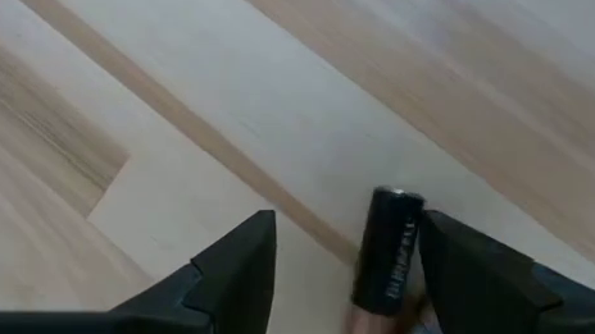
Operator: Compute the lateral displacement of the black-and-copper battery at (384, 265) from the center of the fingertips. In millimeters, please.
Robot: 11 right
